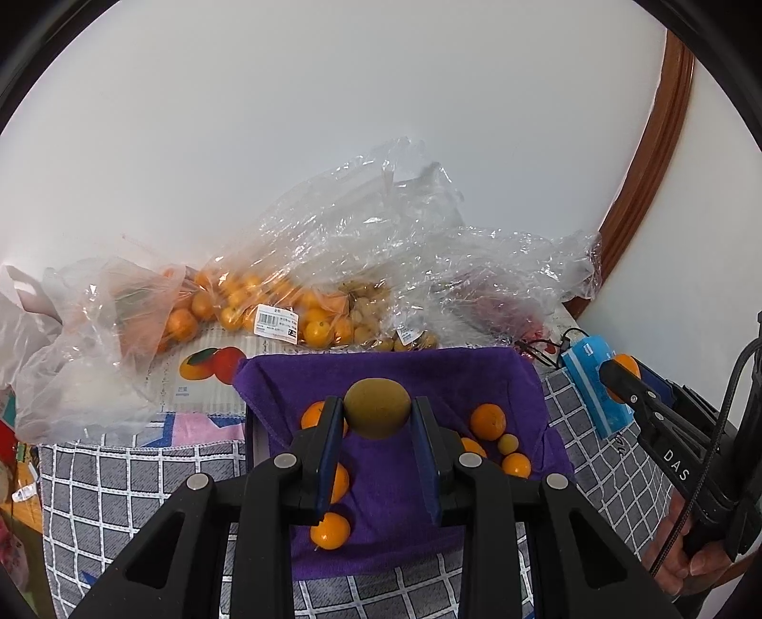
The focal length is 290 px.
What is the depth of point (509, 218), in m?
0.42
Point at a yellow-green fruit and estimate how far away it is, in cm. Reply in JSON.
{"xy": [376, 404], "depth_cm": 11.2}
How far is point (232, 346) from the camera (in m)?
0.32
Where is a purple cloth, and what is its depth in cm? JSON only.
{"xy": [385, 510], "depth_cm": 23.3}
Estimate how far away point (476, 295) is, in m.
0.32
